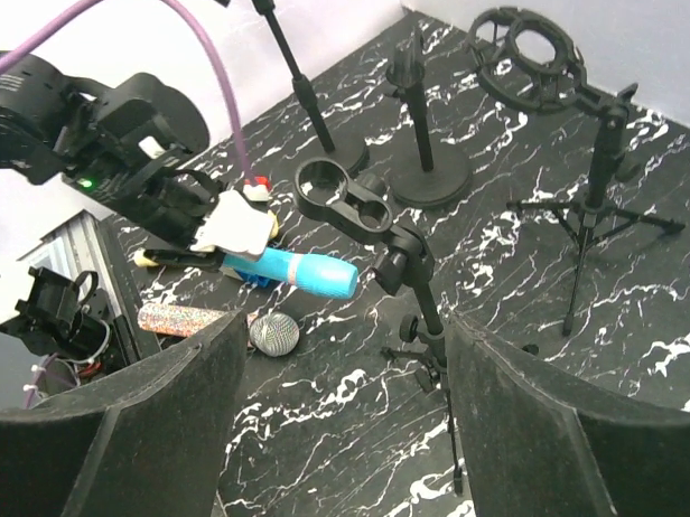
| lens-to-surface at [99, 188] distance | 36.4 cm |
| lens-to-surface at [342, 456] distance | 44.8 cm |
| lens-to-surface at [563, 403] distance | 7.1 cm |
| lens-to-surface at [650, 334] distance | 42.2 cm |
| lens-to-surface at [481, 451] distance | 10.6 cm |
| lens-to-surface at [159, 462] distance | 8.0 cm |
